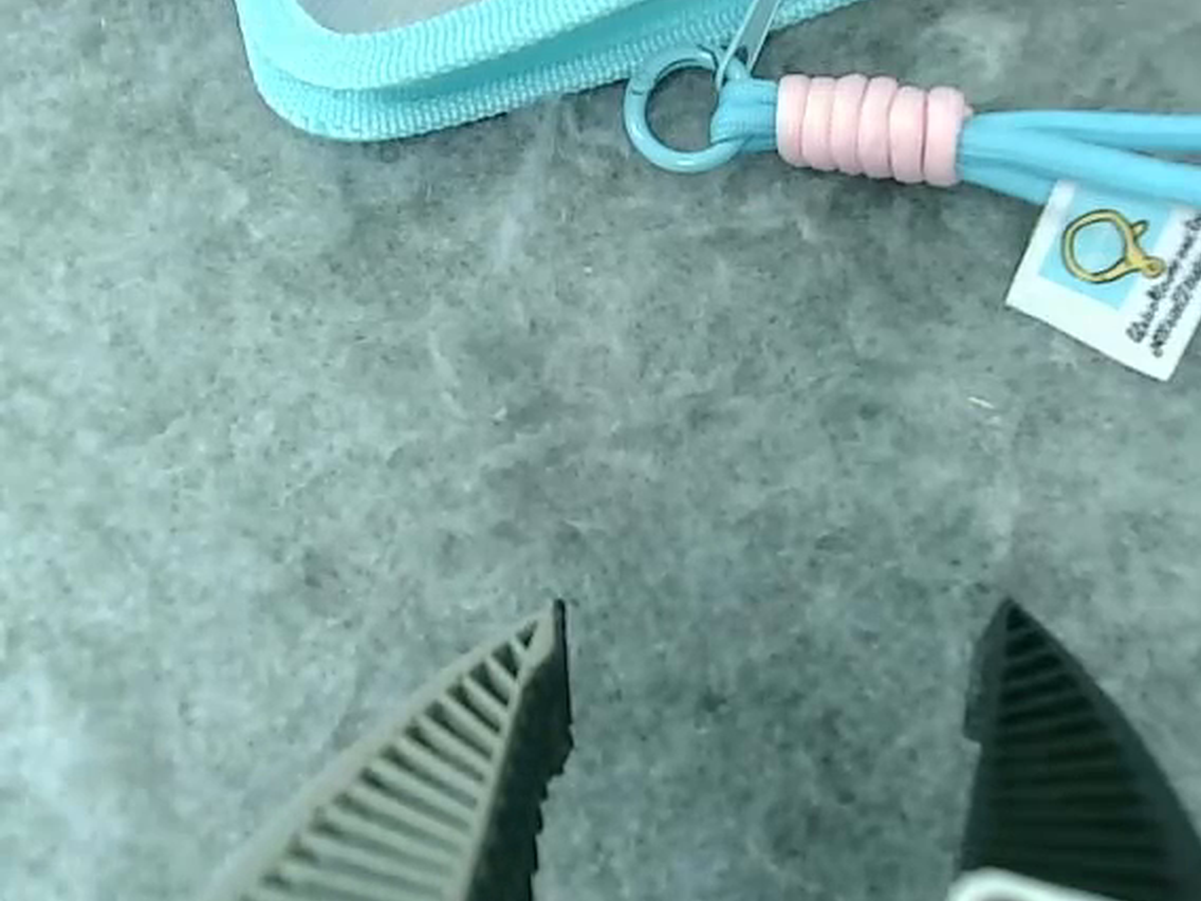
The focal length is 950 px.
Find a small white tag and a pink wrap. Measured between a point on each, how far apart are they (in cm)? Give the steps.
Small white tag: at (1121, 252), depth: about 14.7 cm
Pink wrap: at (872, 125), depth: about 14.7 cm
Difference in the image plane: about 4.3 cm
Depth difference = 14.7 - 14.7 = 0.0 cm
Straight-line distance = sqrt(difference in the image plane^2 + depth difference^2) = sqrt(4.3^2 + 0.0^2) = 4.3 cm
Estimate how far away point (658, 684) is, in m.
0.146
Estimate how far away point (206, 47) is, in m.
0.176
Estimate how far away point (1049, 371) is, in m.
0.150
